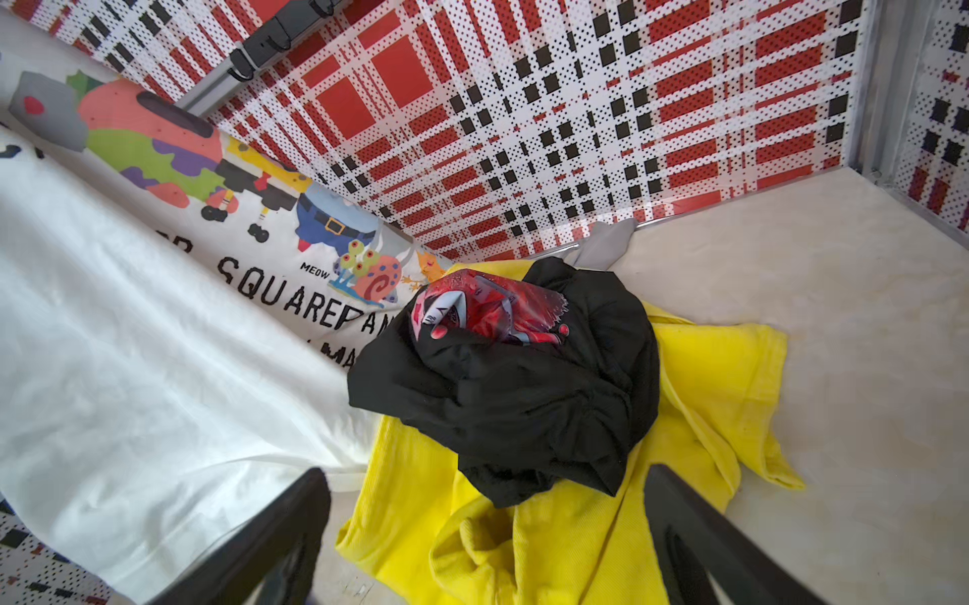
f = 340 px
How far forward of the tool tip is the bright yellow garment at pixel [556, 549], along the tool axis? approx. 2.7in
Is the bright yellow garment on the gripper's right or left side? right
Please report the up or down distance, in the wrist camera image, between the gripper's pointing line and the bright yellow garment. down by 6.2in
